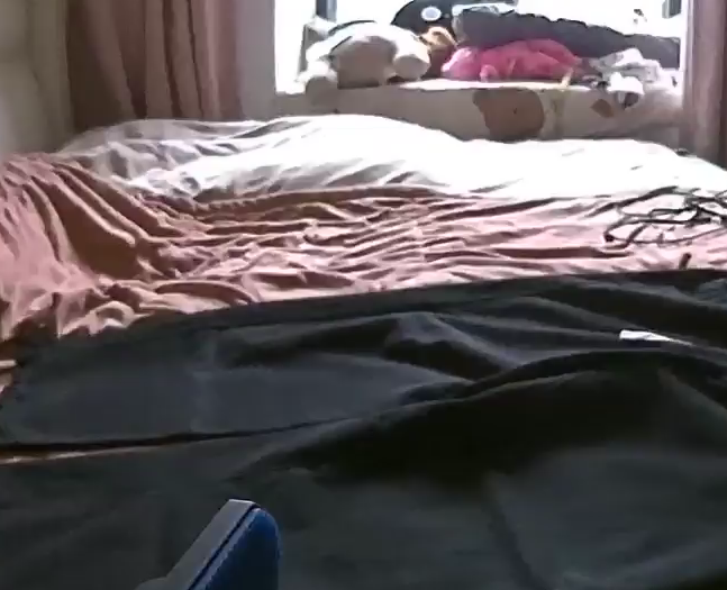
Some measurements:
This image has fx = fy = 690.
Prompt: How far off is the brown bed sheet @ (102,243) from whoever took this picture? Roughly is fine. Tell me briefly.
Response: About 1.0 meters.

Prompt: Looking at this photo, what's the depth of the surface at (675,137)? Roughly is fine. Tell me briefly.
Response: Somewhere near 1.8 meters.

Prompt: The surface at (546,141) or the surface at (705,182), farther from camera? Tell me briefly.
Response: The farther one is the surface at (546,141).

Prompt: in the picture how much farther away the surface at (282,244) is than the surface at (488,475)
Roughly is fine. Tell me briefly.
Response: by 0.6 meters

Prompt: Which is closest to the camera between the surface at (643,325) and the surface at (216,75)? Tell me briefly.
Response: The surface at (643,325), it seems.

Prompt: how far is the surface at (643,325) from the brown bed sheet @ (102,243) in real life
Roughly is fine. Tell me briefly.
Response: I'd say 0.8 meters.

